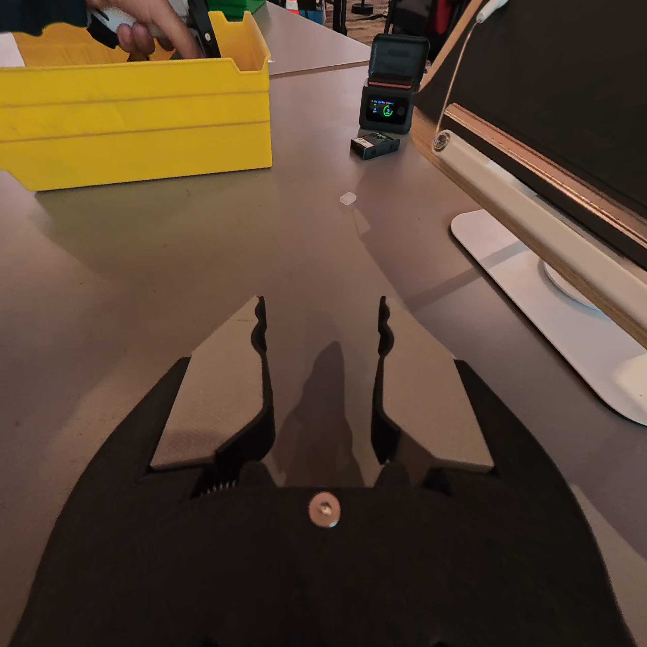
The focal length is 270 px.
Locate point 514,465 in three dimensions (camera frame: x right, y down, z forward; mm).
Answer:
(43, 32, 61)

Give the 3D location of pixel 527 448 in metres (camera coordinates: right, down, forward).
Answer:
(0.049, 0.030, 0.065)

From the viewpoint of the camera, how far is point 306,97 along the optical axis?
0.468 m

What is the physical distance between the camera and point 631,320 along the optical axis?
0.403ft

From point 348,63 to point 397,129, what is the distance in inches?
12.87

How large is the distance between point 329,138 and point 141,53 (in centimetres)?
23.3

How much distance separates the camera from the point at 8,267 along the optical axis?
0.773 feet

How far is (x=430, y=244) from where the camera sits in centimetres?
26.6

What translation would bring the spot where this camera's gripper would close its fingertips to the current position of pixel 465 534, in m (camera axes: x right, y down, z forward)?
(0.025, 0.050, -0.106)

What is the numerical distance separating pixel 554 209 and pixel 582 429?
0.448 feet

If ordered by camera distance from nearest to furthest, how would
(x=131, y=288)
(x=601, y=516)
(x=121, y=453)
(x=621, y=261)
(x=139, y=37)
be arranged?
1. (x=121, y=453)
2. (x=621, y=261)
3. (x=601, y=516)
4. (x=131, y=288)
5. (x=139, y=37)

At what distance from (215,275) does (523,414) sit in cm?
25.3

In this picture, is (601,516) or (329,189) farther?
(329,189)

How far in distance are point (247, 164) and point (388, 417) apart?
0.348m

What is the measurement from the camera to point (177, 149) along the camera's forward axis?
291 millimetres

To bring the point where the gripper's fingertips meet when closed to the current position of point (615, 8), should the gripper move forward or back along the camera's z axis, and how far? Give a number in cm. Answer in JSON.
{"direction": "back", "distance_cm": 2.1}

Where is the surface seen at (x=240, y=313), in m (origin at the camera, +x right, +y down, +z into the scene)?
(-0.036, -0.004, 0.116)

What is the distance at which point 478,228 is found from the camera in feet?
0.901

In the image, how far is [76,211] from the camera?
0.280 meters

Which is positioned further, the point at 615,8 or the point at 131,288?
the point at 131,288

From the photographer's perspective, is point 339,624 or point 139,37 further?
point 139,37

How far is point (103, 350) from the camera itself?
19.4 cm

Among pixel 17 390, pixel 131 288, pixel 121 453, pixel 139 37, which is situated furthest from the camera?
pixel 139 37

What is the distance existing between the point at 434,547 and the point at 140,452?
64mm

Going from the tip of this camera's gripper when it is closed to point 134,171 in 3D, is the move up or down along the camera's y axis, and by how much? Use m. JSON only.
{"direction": "up", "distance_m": 0.154}

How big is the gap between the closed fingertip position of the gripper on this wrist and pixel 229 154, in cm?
25.9

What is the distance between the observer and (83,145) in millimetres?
268
